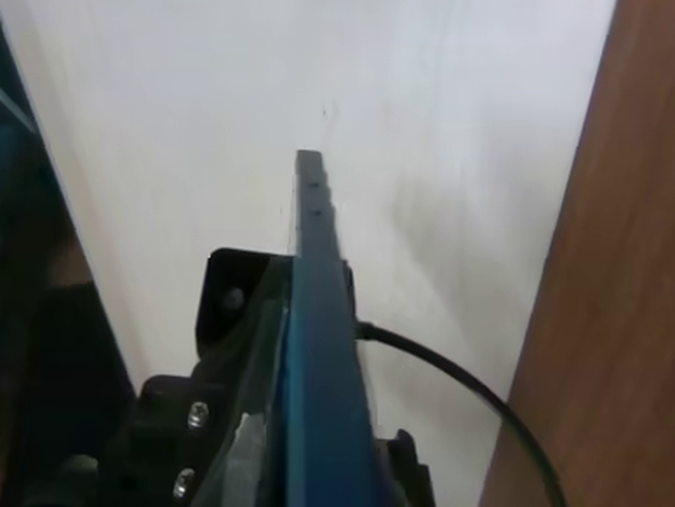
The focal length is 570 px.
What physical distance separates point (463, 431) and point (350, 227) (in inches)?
13.68

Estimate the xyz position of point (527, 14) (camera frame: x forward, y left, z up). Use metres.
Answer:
(0.377, -0.127, 0.160)

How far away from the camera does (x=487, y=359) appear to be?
601 mm

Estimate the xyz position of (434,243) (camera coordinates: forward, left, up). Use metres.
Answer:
(0.482, -0.081, 0.009)

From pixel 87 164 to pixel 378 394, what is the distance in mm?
371

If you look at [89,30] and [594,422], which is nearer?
[89,30]

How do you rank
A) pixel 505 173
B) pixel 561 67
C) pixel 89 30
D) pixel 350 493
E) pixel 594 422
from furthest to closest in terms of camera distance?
pixel 594 422 > pixel 505 173 > pixel 561 67 > pixel 89 30 > pixel 350 493

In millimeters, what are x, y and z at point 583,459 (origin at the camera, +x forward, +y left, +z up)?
(522, -222, -185)

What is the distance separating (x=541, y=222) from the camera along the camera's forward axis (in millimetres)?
497

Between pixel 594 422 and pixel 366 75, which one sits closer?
pixel 366 75

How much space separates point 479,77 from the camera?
0.397 m

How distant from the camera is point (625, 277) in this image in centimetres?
42.6

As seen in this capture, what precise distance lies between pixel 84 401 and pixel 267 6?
1.201 m

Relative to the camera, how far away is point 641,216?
1.308ft

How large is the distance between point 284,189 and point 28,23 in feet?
0.630

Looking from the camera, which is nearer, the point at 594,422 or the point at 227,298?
the point at 227,298

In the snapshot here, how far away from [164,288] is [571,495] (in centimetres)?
42.9

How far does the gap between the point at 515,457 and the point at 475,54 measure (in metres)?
0.473

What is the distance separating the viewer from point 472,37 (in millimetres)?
377

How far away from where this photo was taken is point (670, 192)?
36.9 centimetres

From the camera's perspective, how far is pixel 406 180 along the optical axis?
43.6 cm

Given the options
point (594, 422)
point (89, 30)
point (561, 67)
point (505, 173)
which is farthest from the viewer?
point (594, 422)

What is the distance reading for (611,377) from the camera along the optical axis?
464 millimetres
